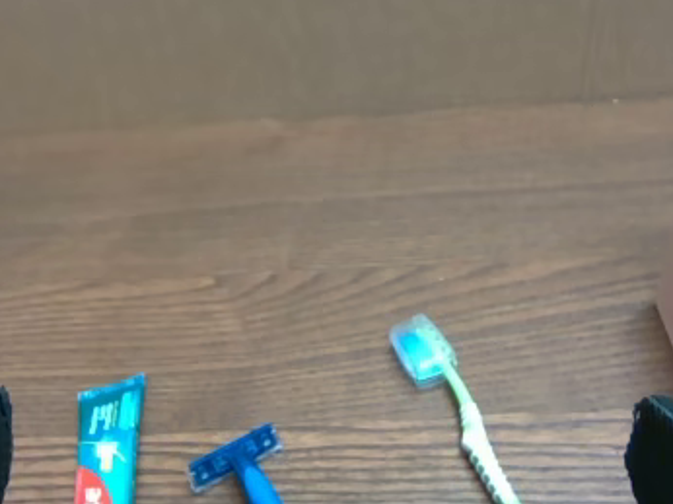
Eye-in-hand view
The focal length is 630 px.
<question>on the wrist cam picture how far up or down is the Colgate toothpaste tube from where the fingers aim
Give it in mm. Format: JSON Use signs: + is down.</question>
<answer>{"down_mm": 152}</answer>
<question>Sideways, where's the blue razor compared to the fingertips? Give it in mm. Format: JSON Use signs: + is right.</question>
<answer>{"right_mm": -37}</answer>
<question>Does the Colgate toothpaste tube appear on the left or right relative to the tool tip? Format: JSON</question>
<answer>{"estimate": "left"}</answer>
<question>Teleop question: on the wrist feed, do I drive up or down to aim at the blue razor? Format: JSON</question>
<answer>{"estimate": "down"}</answer>
